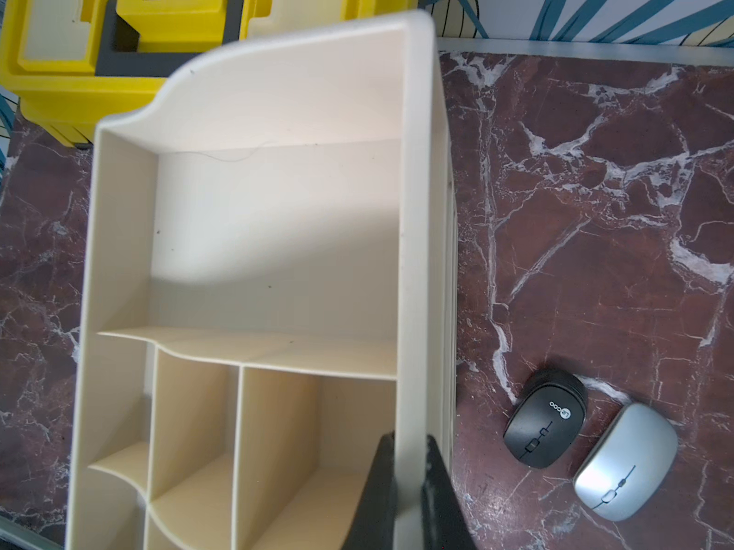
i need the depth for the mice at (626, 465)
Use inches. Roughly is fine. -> 12 inches
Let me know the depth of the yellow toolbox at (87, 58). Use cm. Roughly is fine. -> 25 centimetres
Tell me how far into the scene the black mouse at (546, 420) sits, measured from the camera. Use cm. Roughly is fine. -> 31 centimetres
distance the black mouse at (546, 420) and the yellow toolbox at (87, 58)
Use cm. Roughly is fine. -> 50 centimetres
